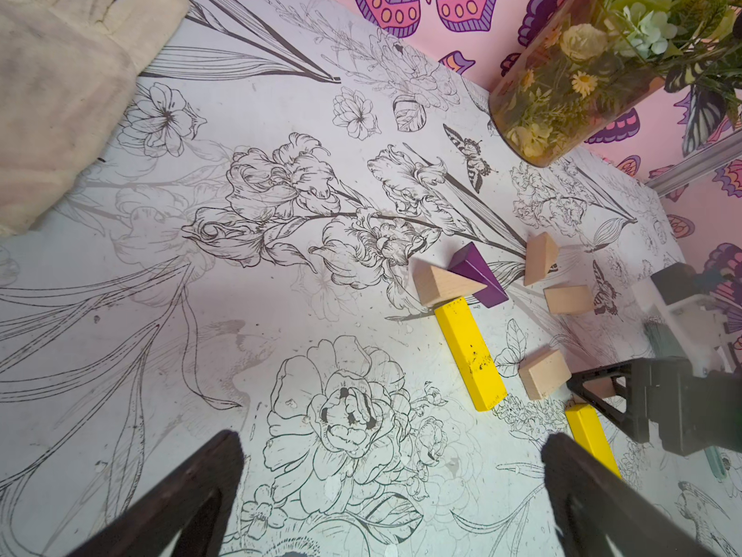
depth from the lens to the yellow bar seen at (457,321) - 27.9 centimeters
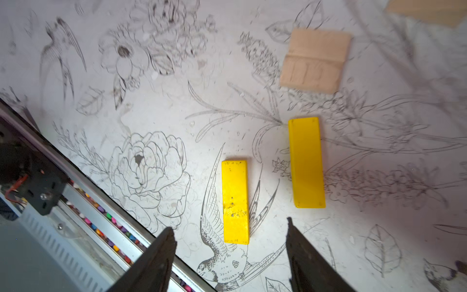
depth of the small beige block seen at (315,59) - 17.8 centimeters
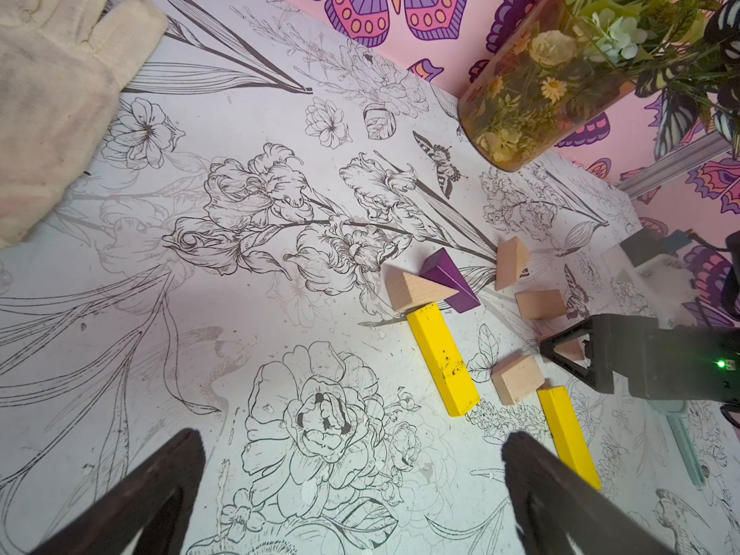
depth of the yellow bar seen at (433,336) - 27.9 centimeters
